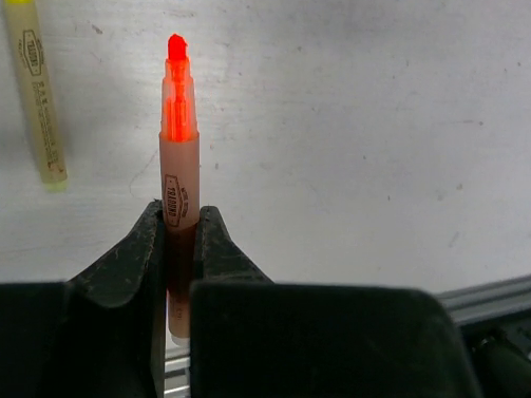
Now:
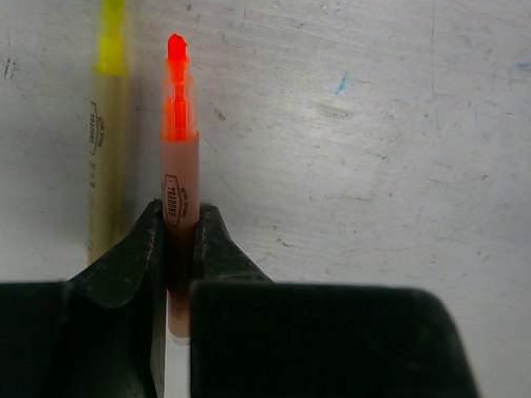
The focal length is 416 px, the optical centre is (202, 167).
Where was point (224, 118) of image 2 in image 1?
[101, 32]
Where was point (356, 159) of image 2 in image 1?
[208, 50]
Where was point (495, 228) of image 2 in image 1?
[318, 87]
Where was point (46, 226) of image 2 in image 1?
out of view
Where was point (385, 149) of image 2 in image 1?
[227, 38]
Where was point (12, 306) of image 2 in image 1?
on the gripper
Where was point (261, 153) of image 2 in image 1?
[136, 57]
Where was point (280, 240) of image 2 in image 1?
hidden
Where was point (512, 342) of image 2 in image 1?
[354, 176]
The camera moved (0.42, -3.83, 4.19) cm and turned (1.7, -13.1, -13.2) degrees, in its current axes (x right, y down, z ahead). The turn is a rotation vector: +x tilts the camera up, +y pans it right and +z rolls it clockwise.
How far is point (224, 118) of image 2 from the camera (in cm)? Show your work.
Same point in image 1: (101, 32)
Lens distortion: small
Without the rotation = (101, 32) rotated by (-1.7, 13.1, 13.2) degrees = (229, 40)
Disparity in y = 40 − 118 = -78 px
Pixels from centre = 40 − 167 = -127 px
Depth = (focal length × move down − pixels from centre × move ahead) / disparity = (416 × (-3.83) − (-127) × 4.19) / (-78) = (-1593.28 − (-532.13)) / (-78) = -1061.15 / (-78) = 13.6 cm
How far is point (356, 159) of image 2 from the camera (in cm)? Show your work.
Same point in image 1: (208, 50)
Lens distortion: small
Without the rotation = (208, 50) rotated by (-1.7, 13.1, 13.2) degrees = (330, 75)
Disparity in y = 75 − 159 = -84 px
Pixels from centre = 75 − 167 = -92 px
Depth = (focal length × move down − pixels from centre × move ahead) / disparity = (416 × (-3.83) − (-92) × 4.19) / (-84) = (-1593.28 − (-385.48)) / (-84) = -1207.8 / (-84) = 14.4 cm
